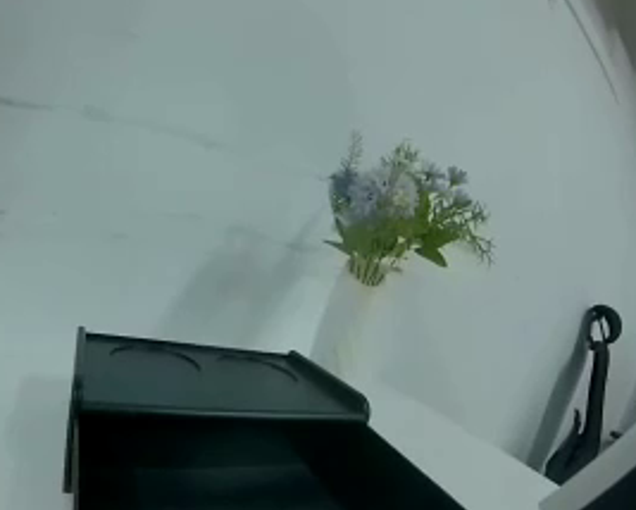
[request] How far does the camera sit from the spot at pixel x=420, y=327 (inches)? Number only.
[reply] 30.3
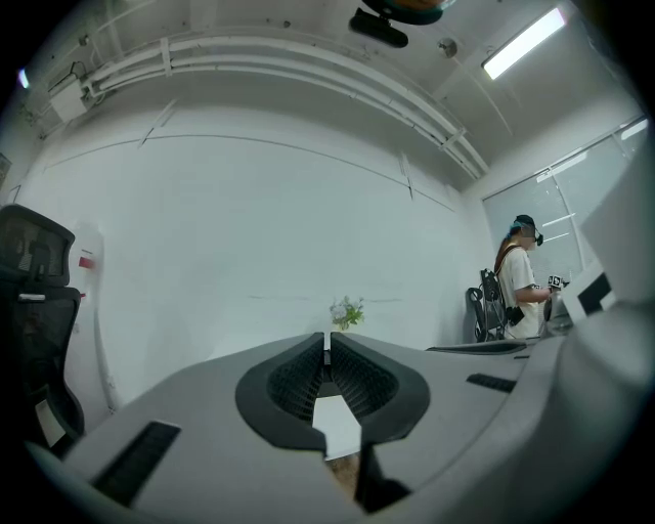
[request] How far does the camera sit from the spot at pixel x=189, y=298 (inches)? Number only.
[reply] 24.1
